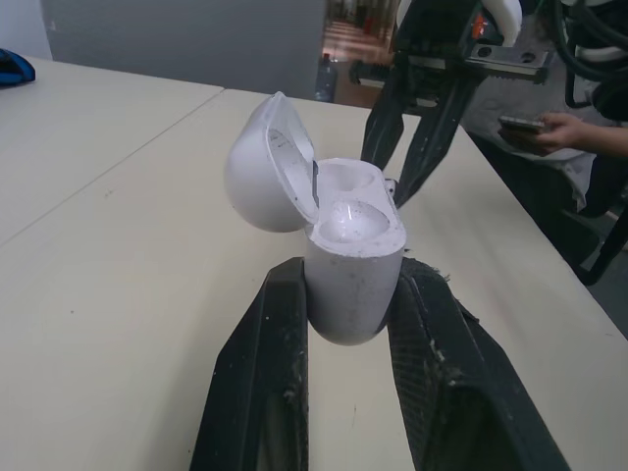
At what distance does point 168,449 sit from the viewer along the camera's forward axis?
5.83 inches

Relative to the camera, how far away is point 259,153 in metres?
0.073

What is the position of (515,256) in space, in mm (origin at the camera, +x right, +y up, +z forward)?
(160, -18, 298)

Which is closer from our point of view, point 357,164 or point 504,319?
point 357,164

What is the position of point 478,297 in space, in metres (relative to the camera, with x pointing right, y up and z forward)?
(0.110, -0.042, 0.250)

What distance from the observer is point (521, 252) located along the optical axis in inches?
11.99

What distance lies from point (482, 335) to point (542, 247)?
0.966 ft

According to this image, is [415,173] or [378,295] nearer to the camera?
[378,295]

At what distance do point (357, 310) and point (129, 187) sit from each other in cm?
30.1

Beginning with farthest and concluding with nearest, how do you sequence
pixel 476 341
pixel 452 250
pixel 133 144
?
pixel 133 144
pixel 452 250
pixel 476 341

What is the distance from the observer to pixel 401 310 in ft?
0.247

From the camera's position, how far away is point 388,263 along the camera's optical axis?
0.073 m

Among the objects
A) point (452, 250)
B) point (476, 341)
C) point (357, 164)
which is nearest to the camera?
point (476, 341)

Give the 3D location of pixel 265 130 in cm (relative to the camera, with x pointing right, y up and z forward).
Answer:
(-0.9, 2.0, 7.6)

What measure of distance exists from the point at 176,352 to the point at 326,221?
141 mm

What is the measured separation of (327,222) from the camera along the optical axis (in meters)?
0.078

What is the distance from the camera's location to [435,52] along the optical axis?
187 mm

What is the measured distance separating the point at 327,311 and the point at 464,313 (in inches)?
1.04

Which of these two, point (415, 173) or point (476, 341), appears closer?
point (476, 341)

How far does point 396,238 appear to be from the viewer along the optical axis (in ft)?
0.245

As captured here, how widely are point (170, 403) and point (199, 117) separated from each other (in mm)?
417

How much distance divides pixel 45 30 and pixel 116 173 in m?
0.608

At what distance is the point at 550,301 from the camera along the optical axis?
25.4 centimetres
